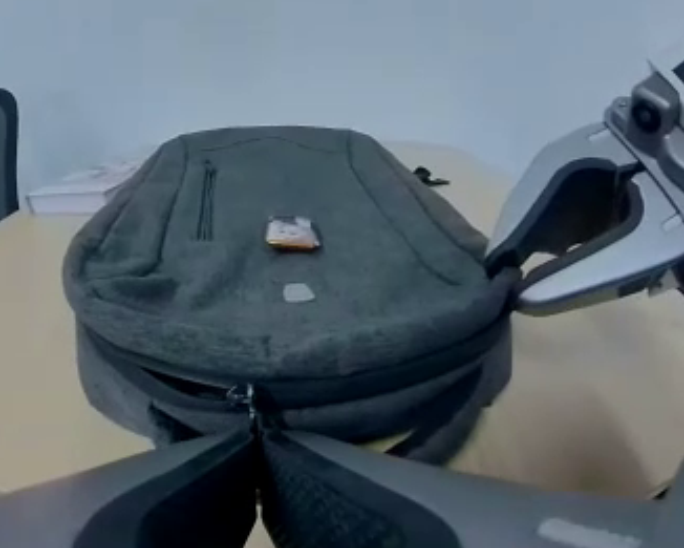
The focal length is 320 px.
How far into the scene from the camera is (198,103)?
832 mm

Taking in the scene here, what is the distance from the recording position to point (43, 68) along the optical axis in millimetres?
636

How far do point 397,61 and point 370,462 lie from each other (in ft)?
3.411

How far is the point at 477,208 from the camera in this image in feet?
1.639

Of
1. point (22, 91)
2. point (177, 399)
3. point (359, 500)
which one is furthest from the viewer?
point (22, 91)

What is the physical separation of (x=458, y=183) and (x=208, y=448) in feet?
2.080

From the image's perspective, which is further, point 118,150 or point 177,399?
point 118,150

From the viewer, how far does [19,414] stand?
0.118 m

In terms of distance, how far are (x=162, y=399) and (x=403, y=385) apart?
4.25 inches

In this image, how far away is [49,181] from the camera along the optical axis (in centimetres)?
84.1

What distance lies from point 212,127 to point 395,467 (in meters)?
1.030

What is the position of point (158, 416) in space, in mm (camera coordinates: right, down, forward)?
(-77, 64, 114)

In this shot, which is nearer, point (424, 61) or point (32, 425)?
point (32, 425)

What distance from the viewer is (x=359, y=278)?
22.6 cm

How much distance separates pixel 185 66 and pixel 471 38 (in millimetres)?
854

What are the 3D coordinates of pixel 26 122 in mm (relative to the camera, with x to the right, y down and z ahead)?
(-1085, -578, 708)

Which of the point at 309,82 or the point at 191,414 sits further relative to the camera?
the point at 309,82

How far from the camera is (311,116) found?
0.912 meters

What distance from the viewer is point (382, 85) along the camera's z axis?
89.2 cm

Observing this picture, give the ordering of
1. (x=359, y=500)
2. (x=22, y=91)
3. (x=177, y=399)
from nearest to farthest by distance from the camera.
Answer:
1. (x=359, y=500)
2. (x=177, y=399)
3. (x=22, y=91)

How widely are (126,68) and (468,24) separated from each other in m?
1.040

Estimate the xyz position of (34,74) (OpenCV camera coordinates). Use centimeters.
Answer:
(-97.6, -71.2, 63.6)

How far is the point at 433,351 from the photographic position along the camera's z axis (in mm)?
151
